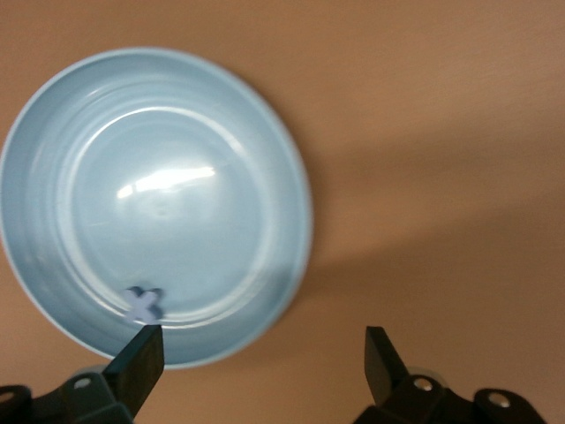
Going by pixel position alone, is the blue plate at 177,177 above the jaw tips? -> yes
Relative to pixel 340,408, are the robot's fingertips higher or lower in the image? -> higher
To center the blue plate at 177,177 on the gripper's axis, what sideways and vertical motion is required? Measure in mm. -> 62 mm left, 82 mm up
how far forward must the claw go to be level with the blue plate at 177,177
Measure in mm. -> 71 mm
